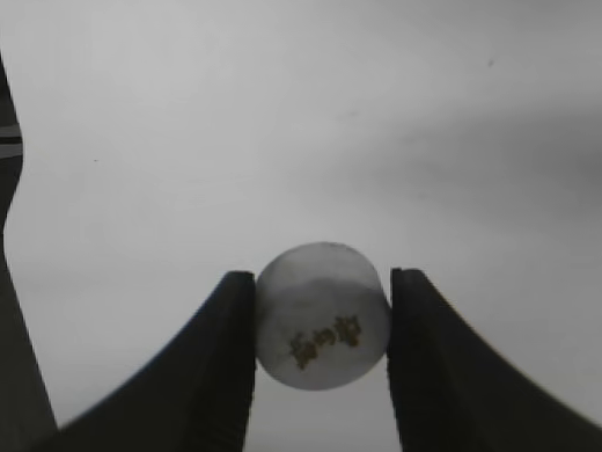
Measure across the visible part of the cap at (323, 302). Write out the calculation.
True span ≈ 3.0 cm
Edges: (323, 242), (323, 389)
Apparent span = 389 - 242 = 147 px
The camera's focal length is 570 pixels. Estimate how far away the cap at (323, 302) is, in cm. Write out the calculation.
Distance = focal length * true span / apparent span = 570 * 3.0 / 147 = 11.6 cm
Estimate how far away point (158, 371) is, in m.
0.080
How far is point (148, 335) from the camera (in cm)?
28.5
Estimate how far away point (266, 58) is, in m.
0.240
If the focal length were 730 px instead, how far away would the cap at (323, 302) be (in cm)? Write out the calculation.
Distance = focal length * true span / apparent span = 730 * 3.0 / 147 = 14.9 cm
